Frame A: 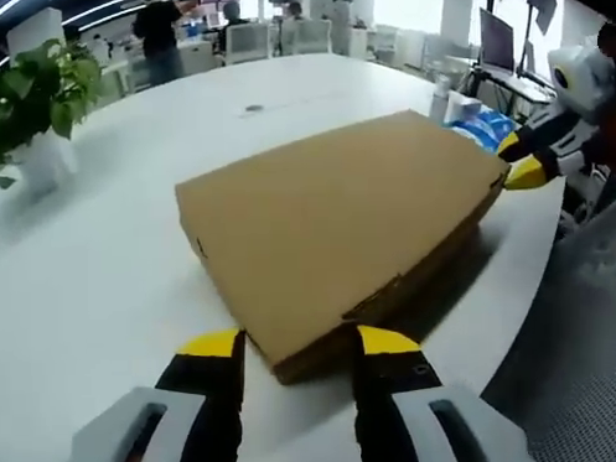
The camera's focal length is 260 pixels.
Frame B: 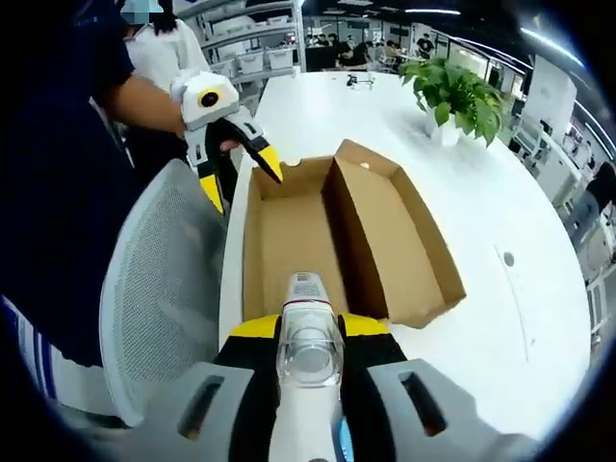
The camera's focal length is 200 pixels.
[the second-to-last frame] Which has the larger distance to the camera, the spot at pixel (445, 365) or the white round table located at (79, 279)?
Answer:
The white round table located at (79, 279)
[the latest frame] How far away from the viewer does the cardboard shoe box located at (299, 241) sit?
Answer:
Approximately 0.354 m
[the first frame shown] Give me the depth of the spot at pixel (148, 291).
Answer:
Approximately 0.218 m
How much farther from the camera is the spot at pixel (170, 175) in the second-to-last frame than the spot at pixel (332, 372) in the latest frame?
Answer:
0.284 m
